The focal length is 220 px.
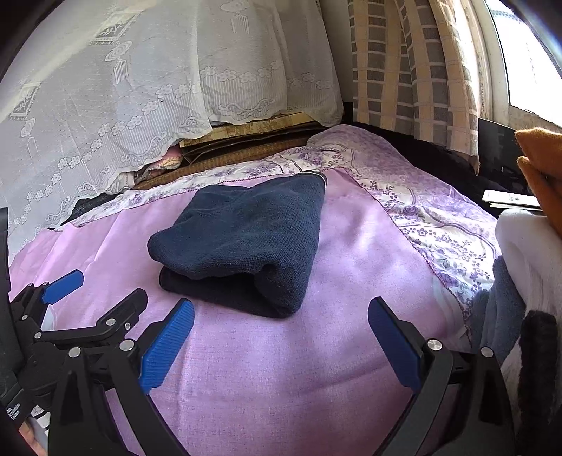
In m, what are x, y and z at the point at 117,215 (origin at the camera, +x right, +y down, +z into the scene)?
(-0.375, -0.054, 0.384)

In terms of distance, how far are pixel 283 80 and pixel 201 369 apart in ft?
2.346

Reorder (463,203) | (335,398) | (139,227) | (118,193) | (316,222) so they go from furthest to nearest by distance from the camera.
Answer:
(118,193) > (139,227) > (463,203) > (316,222) > (335,398)

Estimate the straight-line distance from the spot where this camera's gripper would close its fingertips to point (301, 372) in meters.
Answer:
0.061

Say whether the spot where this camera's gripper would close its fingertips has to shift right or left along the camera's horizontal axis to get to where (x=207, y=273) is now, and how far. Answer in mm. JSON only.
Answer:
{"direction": "left", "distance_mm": 66}

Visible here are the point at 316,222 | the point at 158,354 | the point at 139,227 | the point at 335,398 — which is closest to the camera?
the point at 158,354

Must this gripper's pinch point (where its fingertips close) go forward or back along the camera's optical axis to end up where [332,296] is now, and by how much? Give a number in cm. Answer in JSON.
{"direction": "forward", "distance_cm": 5.8}

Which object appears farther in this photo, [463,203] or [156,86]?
[156,86]

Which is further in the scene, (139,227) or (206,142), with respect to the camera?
(206,142)

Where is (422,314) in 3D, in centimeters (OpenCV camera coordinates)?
(12.1, 6.6, 15.2)

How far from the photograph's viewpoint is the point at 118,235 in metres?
0.330

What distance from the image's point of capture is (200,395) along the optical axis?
12.1 centimetres

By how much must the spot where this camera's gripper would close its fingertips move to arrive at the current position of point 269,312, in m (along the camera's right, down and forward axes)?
(-0.013, 0.027, 0.050)

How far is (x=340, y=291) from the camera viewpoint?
19.1 cm

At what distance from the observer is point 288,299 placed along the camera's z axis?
172 millimetres

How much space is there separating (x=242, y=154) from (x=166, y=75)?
0.348 m

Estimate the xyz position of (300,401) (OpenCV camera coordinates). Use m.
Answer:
(0.012, 0.110, 0.116)

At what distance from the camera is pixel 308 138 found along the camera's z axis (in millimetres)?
645

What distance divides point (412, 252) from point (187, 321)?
0.230m

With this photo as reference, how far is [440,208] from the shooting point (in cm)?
27.4

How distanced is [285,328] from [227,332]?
5.0 centimetres

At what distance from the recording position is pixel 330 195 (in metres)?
0.336

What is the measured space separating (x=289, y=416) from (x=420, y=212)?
29.2 cm

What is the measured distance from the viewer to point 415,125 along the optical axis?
0.352 metres

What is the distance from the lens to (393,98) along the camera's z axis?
0.377 m

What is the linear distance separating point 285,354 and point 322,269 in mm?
95

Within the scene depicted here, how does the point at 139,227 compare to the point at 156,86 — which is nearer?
the point at 139,227
